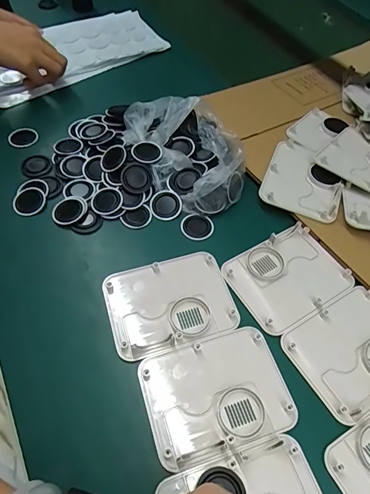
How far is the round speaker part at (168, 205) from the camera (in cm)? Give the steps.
Edge pixels: (149, 205), (182, 205)
Actual size ~ 4.0 cm
Size in the image = 182 - 149 = 33 px
Focal length ~ 360 px
Distance = focal length * actual size / size in the image = 360 * 4.0 / 33 = 43.6 cm
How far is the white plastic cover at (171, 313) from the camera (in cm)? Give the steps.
Edge pixels: (110, 322), (226, 285)
Actual size ~ 12.7 cm
Size in the image = sqrt((226 - 110)**2 + (322 - 285)**2) = 122 px
Distance = focal length * actual size / size in the image = 360 * 12.7 / 122 = 37.5 cm
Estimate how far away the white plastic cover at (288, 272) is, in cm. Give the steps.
Edge pixels: (243, 304), (325, 249)
Actual size ~ 10.8 cm
Size in the image = sqrt((325 - 243)**2 + (304 - 249)**2) = 99 px
Distance = focal length * actual size / size in the image = 360 * 10.8 / 99 = 39.3 cm
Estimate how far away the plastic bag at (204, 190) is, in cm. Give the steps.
Edge pixels: (125, 141), (240, 141)
Actual size ~ 14.9 cm
Size in the image = 240 - 125 = 115 px
Distance = focal length * actual size / size in the image = 360 * 14.9 / 115 = 46.6 cm
